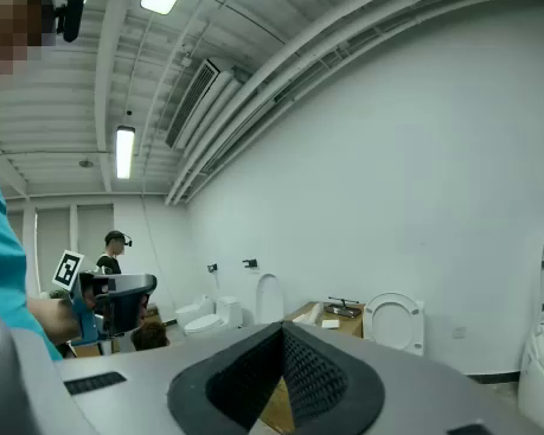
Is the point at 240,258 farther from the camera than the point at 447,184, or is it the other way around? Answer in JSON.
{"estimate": "point at 240,258"}
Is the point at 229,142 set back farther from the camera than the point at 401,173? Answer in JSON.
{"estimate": true}
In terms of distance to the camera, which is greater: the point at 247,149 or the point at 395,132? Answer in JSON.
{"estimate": "point at 247,149"}
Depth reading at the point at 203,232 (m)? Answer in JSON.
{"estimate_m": 3.20}
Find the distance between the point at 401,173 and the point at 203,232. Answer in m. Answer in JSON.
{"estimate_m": 3.09}
